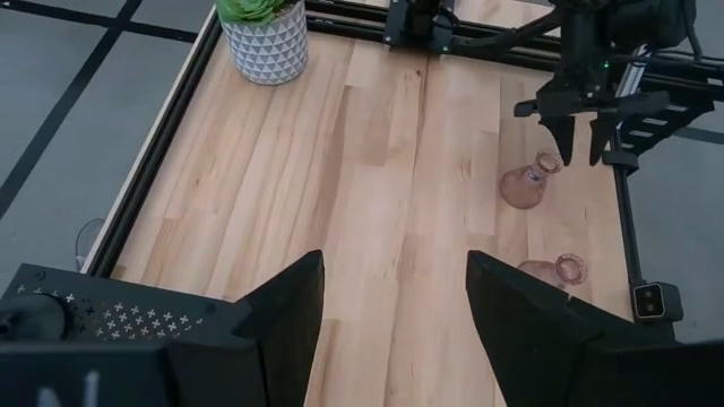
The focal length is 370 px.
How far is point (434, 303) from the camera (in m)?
0.502
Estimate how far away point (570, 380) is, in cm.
6.1
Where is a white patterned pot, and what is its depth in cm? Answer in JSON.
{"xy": [267, 45], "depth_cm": 55.7}
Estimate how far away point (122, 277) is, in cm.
48.8
